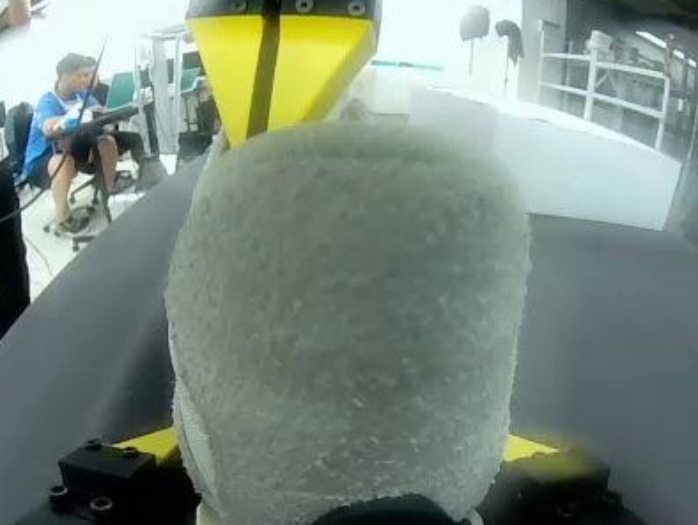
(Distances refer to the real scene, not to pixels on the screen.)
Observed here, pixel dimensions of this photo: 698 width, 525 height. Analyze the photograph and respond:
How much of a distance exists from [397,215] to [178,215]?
0.32 metres

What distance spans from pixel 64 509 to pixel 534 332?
0.719ft

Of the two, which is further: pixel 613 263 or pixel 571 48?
pixel 571 48

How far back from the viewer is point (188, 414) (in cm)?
6.3

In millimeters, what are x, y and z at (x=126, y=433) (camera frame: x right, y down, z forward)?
(-93, 70, 124)

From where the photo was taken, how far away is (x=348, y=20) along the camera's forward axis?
68 millimetres

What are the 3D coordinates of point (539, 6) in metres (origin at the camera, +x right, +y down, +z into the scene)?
(2.427, -3.329, 3.502)

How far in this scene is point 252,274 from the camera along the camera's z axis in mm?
54

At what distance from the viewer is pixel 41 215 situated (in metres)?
2.41

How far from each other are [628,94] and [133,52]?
433.5 cm

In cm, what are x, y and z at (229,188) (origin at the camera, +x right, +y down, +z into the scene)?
(-1.8, -1.1, 5.3)

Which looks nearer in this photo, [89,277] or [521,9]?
[89,277]

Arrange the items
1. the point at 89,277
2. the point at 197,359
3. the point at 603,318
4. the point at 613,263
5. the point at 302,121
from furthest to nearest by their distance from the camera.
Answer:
1. the point at 613,263
2. the point at 89,277
3. the point at 603,318
4. the point at 302,121
5. the point at 197,359

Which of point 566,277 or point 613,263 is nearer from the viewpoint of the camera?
point 566,277

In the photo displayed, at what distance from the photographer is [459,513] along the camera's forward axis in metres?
0.06

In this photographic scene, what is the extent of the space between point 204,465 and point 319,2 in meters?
0.10

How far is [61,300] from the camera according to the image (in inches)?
7.98

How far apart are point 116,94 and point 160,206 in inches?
85.63

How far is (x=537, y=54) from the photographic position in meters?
3.80

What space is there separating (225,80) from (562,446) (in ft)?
0.57

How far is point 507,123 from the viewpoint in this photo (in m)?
0.31

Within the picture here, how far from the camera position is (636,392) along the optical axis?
0.484 ft

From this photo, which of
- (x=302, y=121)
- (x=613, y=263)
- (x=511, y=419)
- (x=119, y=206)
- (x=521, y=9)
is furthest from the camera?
(x=521, y=9)
